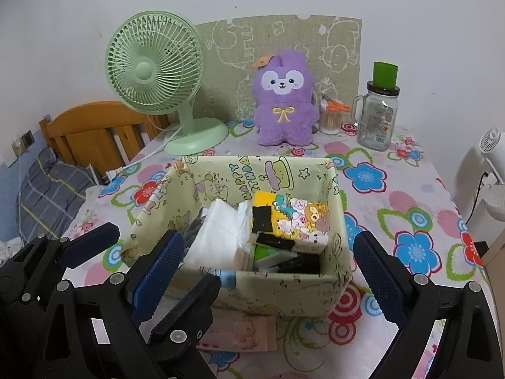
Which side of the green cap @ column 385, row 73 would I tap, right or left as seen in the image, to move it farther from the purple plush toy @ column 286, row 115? Left.
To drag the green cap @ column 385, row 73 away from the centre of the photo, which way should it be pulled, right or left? Right.
